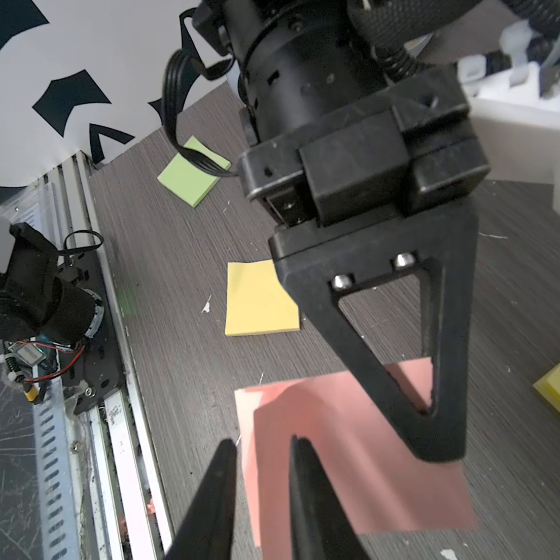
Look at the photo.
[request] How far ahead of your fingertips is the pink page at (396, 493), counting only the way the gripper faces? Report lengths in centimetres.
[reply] That'd be 0.8 cm.
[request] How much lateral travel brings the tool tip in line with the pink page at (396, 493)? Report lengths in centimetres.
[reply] That's 4.3 cm to the right.
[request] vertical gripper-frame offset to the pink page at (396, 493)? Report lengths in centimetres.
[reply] Target offset 3.0 cm down.
